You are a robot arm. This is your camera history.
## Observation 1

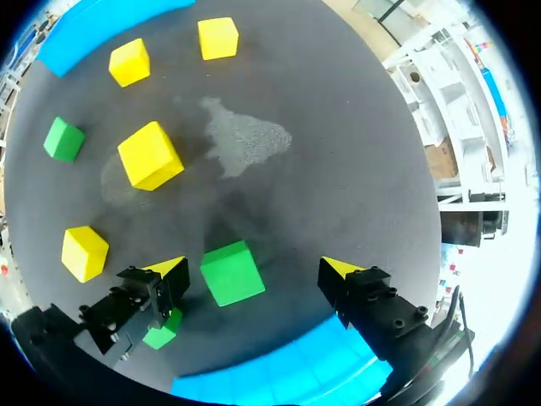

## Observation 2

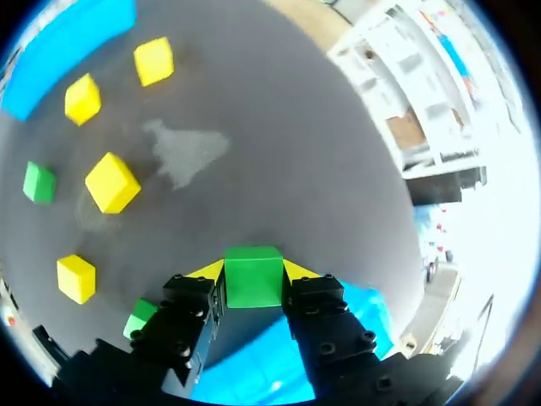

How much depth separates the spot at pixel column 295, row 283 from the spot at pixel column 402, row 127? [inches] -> In this image, the spot at pixel column 402, row 127 is behind the spot at pixel column 295, row 283 by roughly 37.7in.
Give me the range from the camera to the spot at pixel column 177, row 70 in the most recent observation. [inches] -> The spot at pixel column 177, row 70 in the most recent observation appears at a camera distance of 4.9in.
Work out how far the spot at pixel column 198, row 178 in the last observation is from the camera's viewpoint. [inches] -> The z-distance from the camera to the spot at pixel column 198, row 178 in the last observation is 5.3in.
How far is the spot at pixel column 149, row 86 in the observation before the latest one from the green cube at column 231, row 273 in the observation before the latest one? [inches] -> The real-world distance between the spot at pixel column 149, row 86 in the observation before the latest one and the green cube at column 231, row 273 in the observation before the latest one is approximately 6.3in.
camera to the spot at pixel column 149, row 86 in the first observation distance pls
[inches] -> The camera sees the spot at pixel column 149, row 86 in the first observation at a depth of 4.1in.
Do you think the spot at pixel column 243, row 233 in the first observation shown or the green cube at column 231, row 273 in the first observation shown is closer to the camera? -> Checking the spot at pixel column 243, row 233 in the first observation shown against the green cube at column 231, row 273 in the first observation shown, the one with less depth is the green cube at column 231, row 273 in the first observation shown.
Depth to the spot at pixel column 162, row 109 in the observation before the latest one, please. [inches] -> The camera sees the spot at pixel column 162, row 109 in the observation before the latest one at a depth of 4.3in.
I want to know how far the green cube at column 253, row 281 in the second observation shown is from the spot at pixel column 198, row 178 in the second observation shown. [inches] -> Measured point to point, the green cube at column 253, row 281 in the second observation shown and the spot at pixel column 198, row 178 in the second observation shown are 3.5in apart.
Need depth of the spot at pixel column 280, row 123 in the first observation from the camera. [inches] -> The depth at the spot at pixel column 280, row 123 in the first observation is 5.0in.
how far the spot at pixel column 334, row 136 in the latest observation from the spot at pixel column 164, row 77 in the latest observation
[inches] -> The spot at pixel column 164, row 77 in the latest observation lies at a distance from the spot at pixel column 334, row 136 in the latest observation of about 7.3in.
